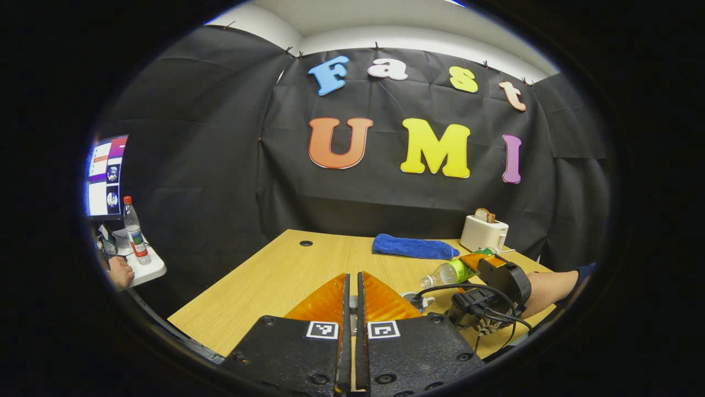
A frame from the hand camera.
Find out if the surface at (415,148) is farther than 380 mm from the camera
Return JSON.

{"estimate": true}

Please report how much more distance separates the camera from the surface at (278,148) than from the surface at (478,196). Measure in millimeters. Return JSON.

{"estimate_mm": 110}

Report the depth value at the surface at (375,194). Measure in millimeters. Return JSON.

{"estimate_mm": 754}

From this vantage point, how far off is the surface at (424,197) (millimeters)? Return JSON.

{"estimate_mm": 723}

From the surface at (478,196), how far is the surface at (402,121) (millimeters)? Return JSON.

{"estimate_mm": 544}

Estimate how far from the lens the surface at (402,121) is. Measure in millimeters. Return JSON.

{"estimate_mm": 723}

